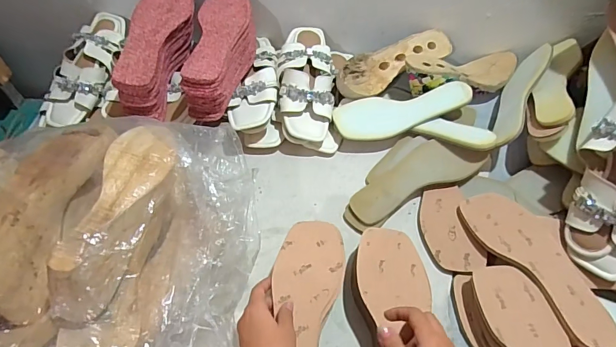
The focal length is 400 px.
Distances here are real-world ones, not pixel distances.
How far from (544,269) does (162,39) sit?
66.1cm

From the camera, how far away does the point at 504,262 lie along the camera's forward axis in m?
0.54

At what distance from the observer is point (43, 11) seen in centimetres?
100.0

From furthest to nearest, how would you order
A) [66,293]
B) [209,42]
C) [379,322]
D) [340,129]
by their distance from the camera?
[340,129], [209,42], [379,322], [66,293]

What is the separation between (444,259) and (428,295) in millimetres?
92

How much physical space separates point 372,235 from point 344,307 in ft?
0.35

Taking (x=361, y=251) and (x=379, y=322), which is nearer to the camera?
(x=379, y=322)

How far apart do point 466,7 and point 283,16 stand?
34.2 cm

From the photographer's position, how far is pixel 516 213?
56.4 centimetres

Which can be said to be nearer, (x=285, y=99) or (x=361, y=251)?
(x=361, y=251)

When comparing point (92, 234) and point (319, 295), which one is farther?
point (319, 295)

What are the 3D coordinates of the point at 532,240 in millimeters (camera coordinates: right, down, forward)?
(302, 90, 533)

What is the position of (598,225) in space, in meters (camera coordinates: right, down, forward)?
(0.370, 0.066, 0.504)

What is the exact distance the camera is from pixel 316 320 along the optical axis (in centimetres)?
47.2

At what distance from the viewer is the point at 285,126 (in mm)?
683

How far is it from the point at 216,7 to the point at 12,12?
2.018ft

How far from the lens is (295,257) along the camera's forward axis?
0.51 metres

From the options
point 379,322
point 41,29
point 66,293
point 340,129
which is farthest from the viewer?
point 41,29

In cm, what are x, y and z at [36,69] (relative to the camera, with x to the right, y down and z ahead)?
(-70.8, -27.1, 103.0)

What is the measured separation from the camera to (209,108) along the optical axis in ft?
2.05

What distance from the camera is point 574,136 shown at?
58.4cm

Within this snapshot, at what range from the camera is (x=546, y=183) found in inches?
24.24

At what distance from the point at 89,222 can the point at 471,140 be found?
539 millimetres
